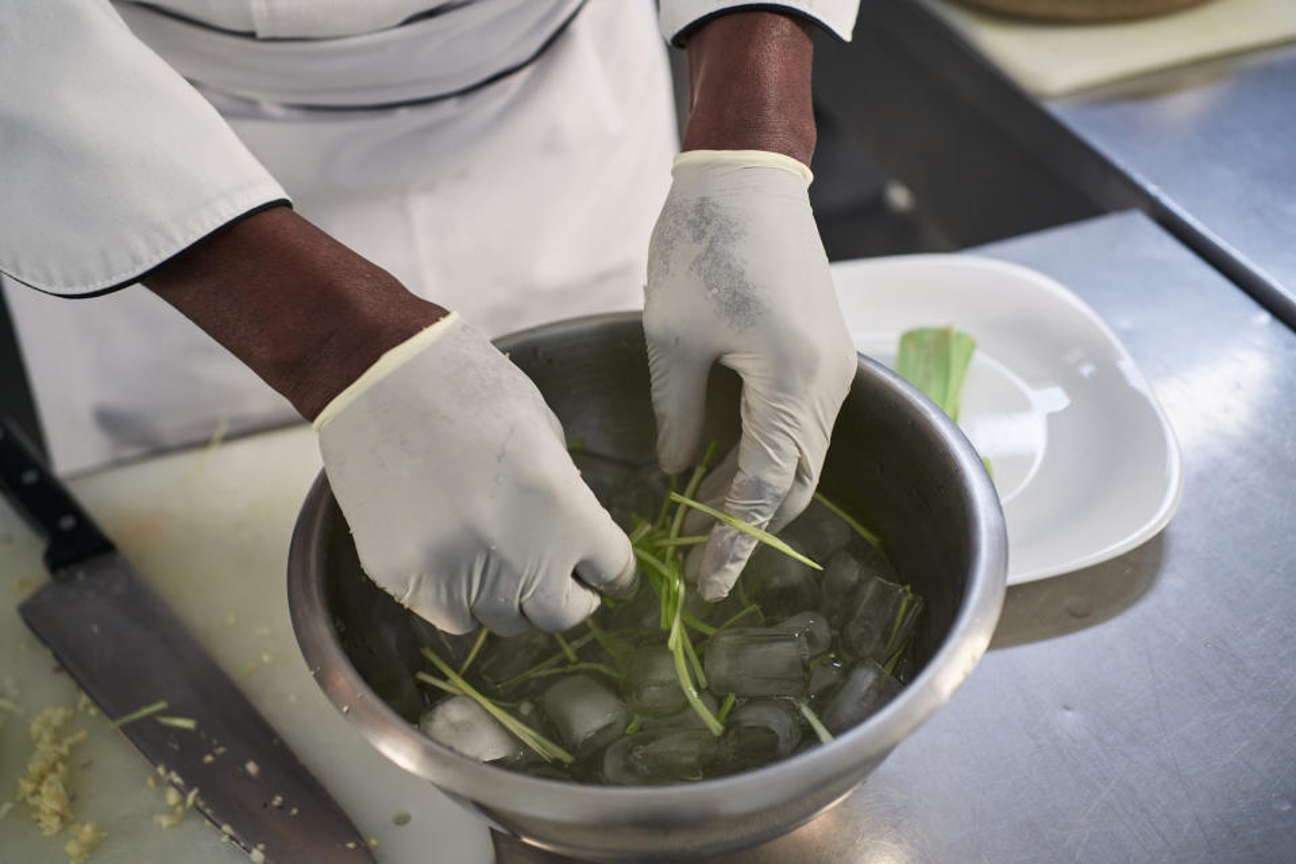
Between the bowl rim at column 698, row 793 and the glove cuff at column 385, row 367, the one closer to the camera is the bowl rim.
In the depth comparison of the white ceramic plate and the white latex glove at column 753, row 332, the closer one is the white latex glove.
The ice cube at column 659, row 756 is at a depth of 57.4 centimetres.
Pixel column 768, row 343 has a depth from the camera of 62.5 centimetres.
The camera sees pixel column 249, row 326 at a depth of 59.9 centimetres.
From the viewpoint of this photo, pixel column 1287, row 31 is 109.6 centimetres away.
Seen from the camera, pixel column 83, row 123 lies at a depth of 62.3 centimetres.
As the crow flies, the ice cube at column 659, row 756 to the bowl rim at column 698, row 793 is 7.4 centimetres.
